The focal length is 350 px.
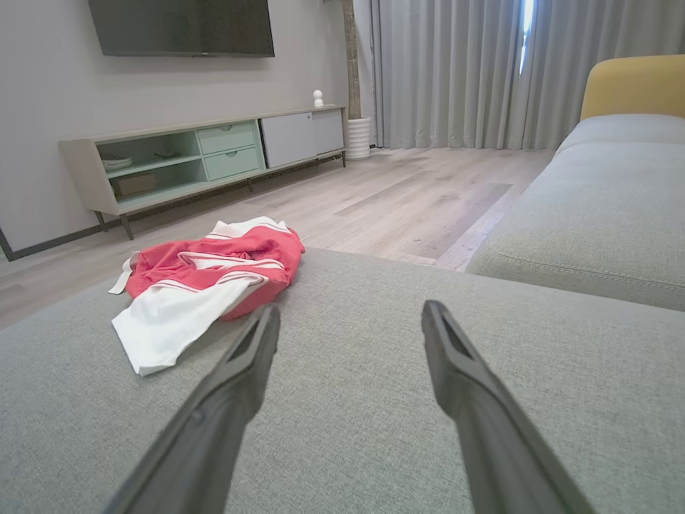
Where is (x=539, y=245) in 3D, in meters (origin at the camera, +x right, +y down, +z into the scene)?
(0.298, -0.017, 0.529)

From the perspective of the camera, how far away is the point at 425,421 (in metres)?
0.21

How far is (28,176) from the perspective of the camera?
1737 mm

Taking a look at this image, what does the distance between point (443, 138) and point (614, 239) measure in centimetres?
344.4

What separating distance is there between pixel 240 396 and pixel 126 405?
0.24m

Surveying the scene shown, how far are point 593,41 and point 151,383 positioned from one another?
146.31 inches

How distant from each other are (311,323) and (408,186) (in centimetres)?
217.6

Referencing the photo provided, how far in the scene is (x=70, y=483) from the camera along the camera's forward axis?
0.20m

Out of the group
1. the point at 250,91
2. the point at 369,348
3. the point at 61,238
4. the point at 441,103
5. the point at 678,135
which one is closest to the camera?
the point at 369,348

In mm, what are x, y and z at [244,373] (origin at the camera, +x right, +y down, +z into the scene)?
(-23, 27, 80)

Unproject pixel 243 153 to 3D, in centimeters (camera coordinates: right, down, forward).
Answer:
(-63.1, -66.0, 230.6)

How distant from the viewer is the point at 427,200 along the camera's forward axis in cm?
202.8

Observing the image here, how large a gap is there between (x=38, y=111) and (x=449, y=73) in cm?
319.7

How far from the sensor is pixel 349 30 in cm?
315.7

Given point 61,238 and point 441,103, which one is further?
point 441,103

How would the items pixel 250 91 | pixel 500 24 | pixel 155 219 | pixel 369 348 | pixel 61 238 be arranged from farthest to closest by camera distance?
pixel 500 24 > pixel 250 91 > pixel 155 219 > pixel 61 238 > pixel 369 348

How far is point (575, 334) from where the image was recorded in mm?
273

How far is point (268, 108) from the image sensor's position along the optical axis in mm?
2830

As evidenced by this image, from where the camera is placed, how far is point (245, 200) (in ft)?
7.86

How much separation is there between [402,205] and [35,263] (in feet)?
6.19

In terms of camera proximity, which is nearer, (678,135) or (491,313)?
(491,313)

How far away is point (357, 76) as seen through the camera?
3.33 meters

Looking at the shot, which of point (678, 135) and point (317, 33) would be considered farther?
point (317, 33)
